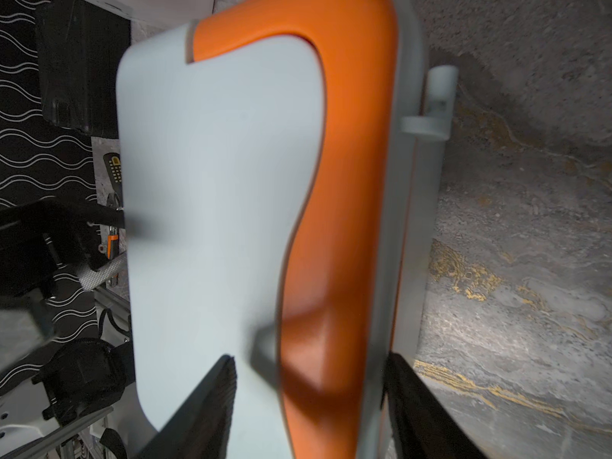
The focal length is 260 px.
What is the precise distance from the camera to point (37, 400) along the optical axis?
346mm

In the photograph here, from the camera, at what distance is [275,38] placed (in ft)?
0.247

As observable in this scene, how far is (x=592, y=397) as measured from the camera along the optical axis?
161 millimetres

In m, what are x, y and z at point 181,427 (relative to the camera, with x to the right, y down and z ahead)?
(-0.030, 0.045, 0.065)

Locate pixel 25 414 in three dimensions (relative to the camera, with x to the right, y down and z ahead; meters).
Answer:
(-0.348, 0.214, 0.332)

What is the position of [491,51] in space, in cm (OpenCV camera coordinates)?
(12.4, -11.1, 16.7)

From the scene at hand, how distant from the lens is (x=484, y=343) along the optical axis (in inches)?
7.45

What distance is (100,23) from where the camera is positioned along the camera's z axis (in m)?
0.386

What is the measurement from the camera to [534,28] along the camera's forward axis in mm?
154

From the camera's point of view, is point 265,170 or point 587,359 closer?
point 265,170

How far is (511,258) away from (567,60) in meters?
0.117

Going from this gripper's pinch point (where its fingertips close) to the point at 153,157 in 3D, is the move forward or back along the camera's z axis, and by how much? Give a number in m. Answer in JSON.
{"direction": "forward", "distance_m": 0.025}

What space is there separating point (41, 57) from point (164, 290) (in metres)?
0.630

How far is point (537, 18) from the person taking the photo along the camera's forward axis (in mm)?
152

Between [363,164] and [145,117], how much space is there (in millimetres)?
109

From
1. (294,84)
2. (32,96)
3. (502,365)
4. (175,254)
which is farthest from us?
(32,96)

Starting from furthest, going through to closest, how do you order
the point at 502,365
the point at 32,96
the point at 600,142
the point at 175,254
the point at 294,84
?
the point at 32,96 → the point at 502,365 → the point at 600,142 → the point at 175,254 → the point at 294,84

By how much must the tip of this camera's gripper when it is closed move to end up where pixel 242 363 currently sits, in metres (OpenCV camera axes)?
(-0.030, 0.003, 0.013)

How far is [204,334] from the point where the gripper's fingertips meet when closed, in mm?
55

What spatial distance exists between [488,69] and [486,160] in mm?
57

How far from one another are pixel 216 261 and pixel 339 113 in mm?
71

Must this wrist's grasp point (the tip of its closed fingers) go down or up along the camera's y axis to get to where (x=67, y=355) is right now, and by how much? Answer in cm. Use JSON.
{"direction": "down", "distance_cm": 12.8}

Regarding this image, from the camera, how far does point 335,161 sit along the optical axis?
0.244ft

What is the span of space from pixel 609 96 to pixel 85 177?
0.829m

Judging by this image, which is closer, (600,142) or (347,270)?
(347,270)

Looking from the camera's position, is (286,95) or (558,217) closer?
(286,95)

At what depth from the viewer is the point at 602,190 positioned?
0.146 metres
